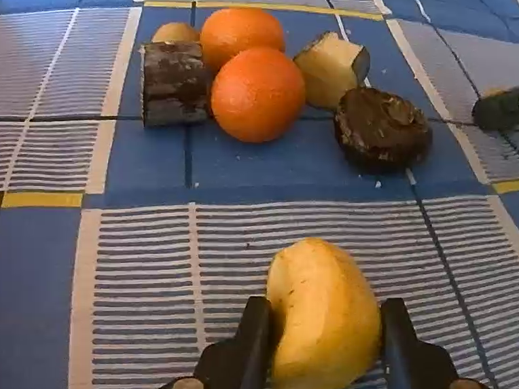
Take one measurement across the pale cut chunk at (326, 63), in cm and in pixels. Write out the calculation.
True size ≈ 2.8 cm
Edges: (310, 44), (349, 90)
Size in pixels = √((349 - 310)² + (90 - 44)²) = 60 px
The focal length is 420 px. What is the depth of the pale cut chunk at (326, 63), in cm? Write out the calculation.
Distance = focal length × true size / size in pixels = 420 × 2.8 / 60 = 19.6 cm
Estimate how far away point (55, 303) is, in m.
0.112
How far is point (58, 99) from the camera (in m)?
0.167
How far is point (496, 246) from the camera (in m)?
0.169
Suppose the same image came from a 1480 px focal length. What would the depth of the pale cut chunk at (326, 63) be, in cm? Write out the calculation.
Distance = focal length × true size / size in pixels = 1480 × 2.8 / 60 = 69.1 cm
